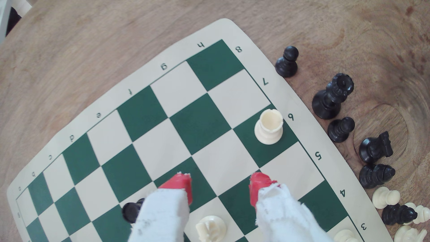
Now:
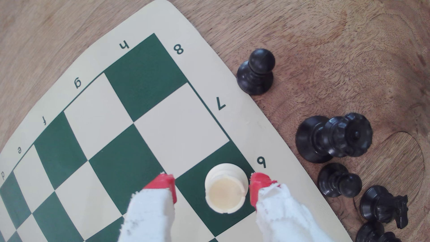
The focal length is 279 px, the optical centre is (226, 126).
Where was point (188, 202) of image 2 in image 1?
[244, 143]
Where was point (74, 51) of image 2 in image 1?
[159, 46]
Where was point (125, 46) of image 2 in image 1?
[202, 46]
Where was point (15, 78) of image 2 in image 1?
[98, 62]
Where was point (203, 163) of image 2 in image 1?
[254, 117]
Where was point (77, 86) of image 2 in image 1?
[163, 68]
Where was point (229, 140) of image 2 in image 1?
[270, 103]
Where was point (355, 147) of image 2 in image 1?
[343, 90]
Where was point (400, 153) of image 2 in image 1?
[385, 119]
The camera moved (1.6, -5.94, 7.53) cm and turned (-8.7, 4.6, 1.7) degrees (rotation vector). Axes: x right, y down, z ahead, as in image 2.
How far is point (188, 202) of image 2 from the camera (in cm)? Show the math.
In image 1: (244, 143)
Lens distortion: small
With the camera's turn undone = (244, 143) rotated by (8.7, -4.6, -1.7) degrees = (221, 100)
Disparity in y = 100 - 202 = -102 px
Pixels from centre = 100 - 126 = -26 px
Depth = (focal length × move down - pixels from centre × move ahead) / disparity = (279 × (-5.94) - (-26) × 7.53) / (-102) = (-1657.26 - (-195.78)) / (-102) = -1461.48 / (-102) = 14.3 cm
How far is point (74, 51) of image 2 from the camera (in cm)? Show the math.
In image 1: (159, 46)
Lens distortion: too large to triangulate
Depth ≈ 14.9 cm
